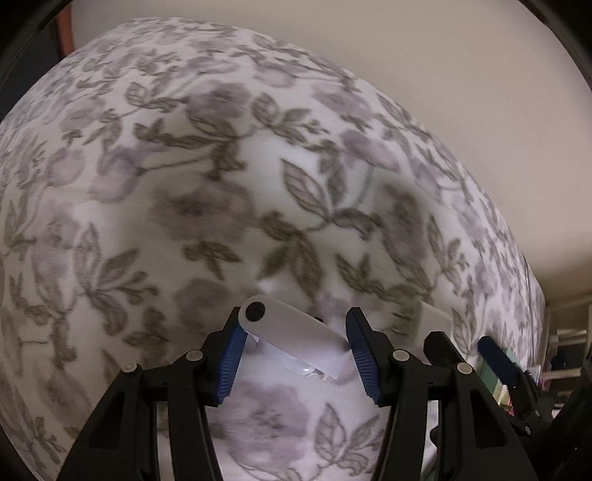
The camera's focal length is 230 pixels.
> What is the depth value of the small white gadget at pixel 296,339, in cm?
8.7 cm
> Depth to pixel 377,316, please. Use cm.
15.6 cm
